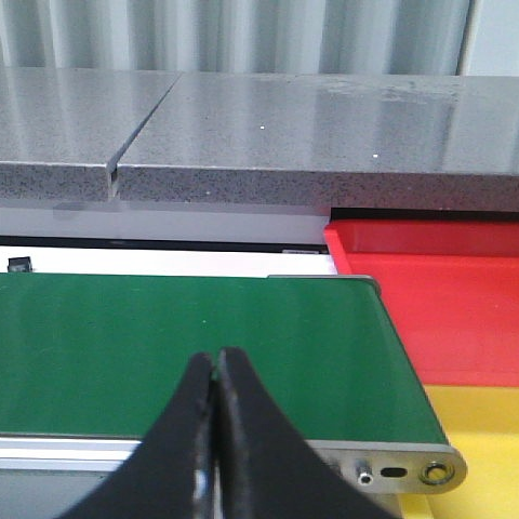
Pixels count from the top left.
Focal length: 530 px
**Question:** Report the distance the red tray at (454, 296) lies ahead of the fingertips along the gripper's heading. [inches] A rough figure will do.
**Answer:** About 13 in.

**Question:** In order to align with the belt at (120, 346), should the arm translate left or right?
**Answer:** Left.

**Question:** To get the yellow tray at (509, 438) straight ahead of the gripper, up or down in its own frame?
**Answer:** Down.

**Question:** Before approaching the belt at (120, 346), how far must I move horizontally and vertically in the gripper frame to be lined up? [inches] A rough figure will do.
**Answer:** 2 in to the left, 4 in down.

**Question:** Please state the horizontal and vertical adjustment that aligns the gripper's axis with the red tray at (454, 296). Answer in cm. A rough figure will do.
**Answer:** 21 cm to the right, 14 cm down.

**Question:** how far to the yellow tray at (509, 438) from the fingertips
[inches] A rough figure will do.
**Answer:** About 12 in.

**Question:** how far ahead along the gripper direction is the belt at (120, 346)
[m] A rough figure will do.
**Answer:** About 0.17 m.

